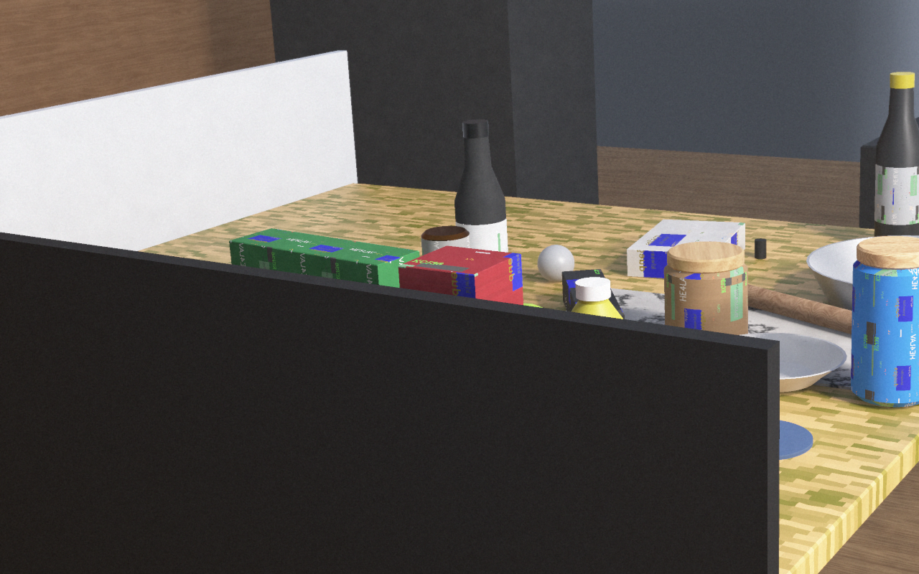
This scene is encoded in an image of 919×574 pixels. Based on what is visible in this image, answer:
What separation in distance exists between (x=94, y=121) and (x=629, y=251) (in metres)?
0.79

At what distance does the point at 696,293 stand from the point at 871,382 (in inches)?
8.65

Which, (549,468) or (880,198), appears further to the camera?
(880,198)

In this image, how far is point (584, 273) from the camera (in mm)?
1670

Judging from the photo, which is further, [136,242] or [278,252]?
[136,242]

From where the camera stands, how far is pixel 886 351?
4.221 feet

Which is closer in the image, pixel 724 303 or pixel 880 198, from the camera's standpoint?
pixel 724 303

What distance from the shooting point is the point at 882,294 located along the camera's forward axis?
4.179 ft

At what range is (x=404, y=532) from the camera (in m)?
1.14

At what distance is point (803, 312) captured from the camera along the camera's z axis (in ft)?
5.08

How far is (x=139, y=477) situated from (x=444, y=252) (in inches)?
15.28

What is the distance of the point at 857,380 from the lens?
1.32 m

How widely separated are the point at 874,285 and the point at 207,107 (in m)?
1.21

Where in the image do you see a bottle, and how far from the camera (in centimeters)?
(898, 163), 178.6 centimeters

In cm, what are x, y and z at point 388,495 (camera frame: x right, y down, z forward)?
(-5.7, 16.9, 113.8)

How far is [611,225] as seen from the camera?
2.06 meters

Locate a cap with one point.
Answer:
[760, 248]

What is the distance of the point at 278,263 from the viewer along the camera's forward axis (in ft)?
4.57

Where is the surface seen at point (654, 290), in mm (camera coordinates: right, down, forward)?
(241, 4, 1729)
